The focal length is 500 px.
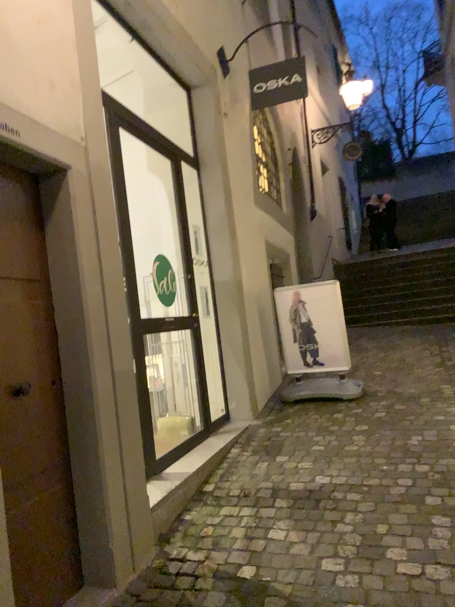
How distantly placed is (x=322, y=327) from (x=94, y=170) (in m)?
3.02

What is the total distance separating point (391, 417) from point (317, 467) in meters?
1.09

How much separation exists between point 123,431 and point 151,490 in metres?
0.56

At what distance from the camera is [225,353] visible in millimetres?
4531

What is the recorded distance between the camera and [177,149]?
13.5ft

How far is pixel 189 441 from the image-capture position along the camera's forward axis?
3.99m

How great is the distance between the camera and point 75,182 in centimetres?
243

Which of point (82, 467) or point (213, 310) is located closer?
point (82, 467)

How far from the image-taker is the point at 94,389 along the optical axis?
7.67ft

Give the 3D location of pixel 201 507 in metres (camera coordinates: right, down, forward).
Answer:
(-0.15, 1.23, 2.93)

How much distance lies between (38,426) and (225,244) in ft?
9.58

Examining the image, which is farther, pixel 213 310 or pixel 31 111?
pixel 213 310

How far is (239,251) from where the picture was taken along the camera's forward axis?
4848 mm

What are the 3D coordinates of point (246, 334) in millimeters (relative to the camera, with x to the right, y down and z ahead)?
(188, 351, 4723)

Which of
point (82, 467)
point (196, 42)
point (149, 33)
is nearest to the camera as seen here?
point (82, 467)

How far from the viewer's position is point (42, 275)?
2318 mm

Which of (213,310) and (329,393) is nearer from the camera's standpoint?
(213,310)

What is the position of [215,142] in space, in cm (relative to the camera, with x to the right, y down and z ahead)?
(-10, -147, 478)

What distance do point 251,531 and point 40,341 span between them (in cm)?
143

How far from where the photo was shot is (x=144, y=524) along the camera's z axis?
246 centimetres

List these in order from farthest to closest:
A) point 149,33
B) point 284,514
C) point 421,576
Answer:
1. point 149,33
2. point 284,514
3. point 421,576

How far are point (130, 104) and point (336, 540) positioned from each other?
3.30m

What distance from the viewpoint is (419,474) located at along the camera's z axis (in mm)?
2986
